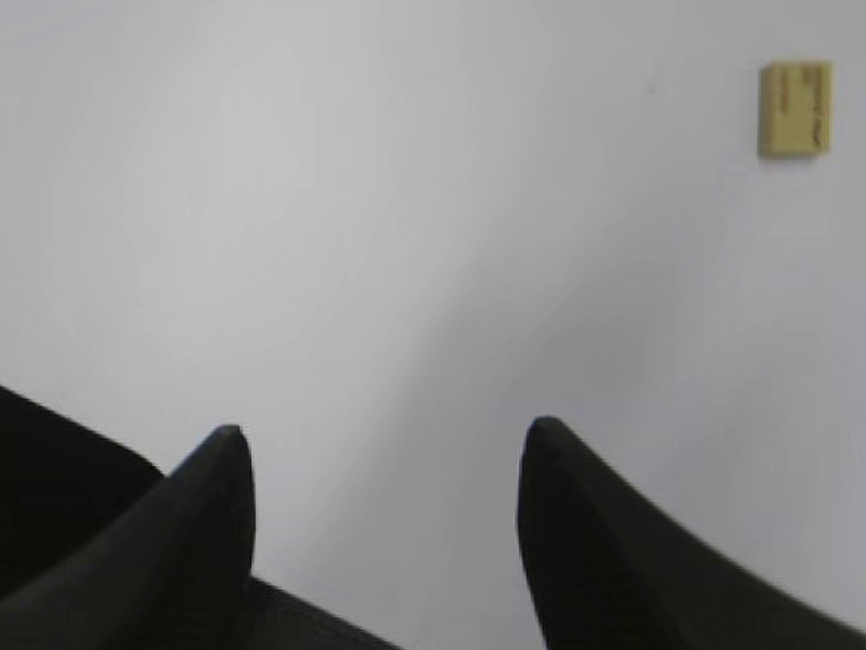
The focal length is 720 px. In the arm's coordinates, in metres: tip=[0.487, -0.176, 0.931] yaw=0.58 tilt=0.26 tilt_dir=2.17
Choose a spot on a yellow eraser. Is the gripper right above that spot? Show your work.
Yellow eraser: at (796, 87)
Where the gripper would land: (386, 325)
Offset right in the image ≈ 0.144 m
Offset up in the image ≈ 0.085 m
Image right, in the arm's axes = (cos(yaw), sin(yaw)) = (cos(0.58), sin(0.58)) = (0.836, 0.548)
Image up, in the arm's axes = (-sin(yaw), cos(yaw)) = (-0.548, 0.836)
Move = offset right × image right + offset up × image up = 0.144 × (0.836, 0.548) + 0.085 × (-0.548, 0.836) = (0.074, 0.150) m
New position = tip + move = (0.487, -0.176) + (0.074, 0.150) = (0.561, -0.026) m
Distance to move = √(0.074² + 0.150²) = 0.167 m
Lined up (within 0.02 m)? 0.167 ≥ 0.02, so no
